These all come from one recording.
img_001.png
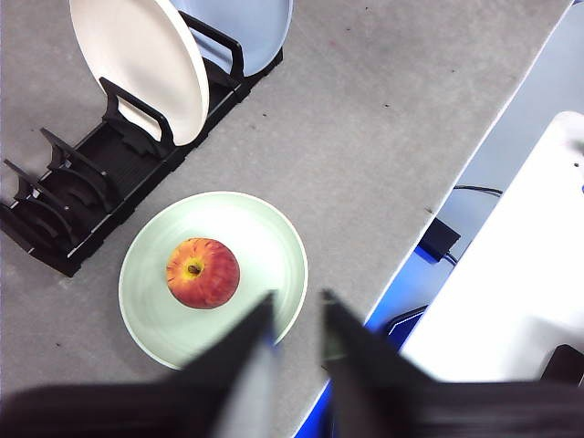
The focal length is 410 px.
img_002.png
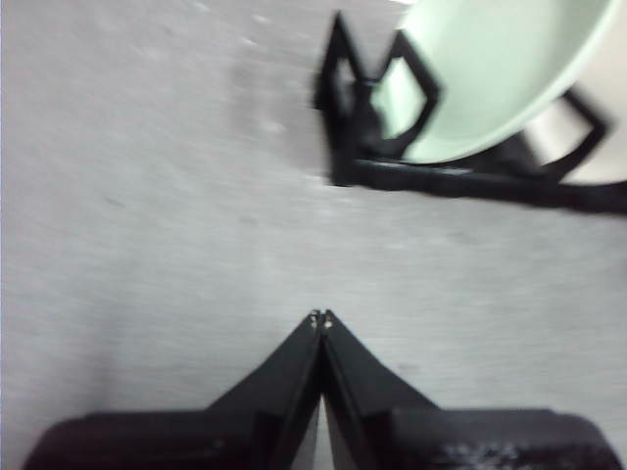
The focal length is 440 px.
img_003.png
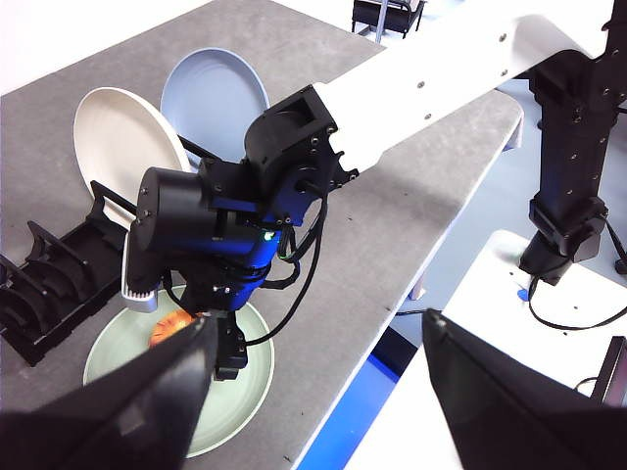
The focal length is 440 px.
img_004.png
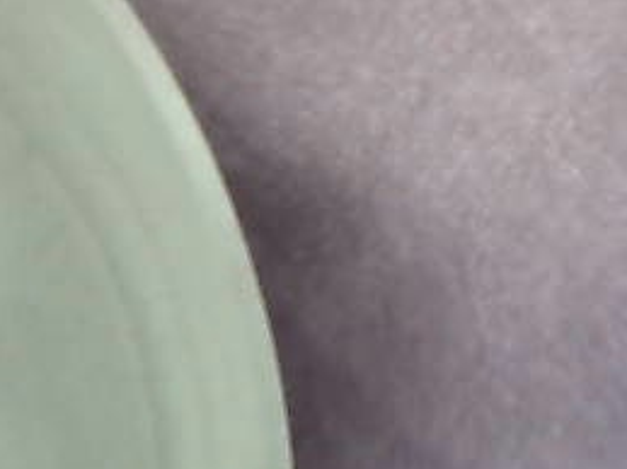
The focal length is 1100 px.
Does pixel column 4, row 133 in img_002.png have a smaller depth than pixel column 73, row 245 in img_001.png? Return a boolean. True
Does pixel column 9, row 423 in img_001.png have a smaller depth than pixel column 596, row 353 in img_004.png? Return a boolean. True
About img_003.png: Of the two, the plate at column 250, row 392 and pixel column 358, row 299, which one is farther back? Pixel column 358, row 299.
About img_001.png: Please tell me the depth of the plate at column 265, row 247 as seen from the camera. About 46.9 centimeters.
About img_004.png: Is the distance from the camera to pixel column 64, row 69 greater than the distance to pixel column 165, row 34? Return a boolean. False
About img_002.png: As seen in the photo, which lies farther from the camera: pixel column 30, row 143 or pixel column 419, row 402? Pixel column 30, row 143.
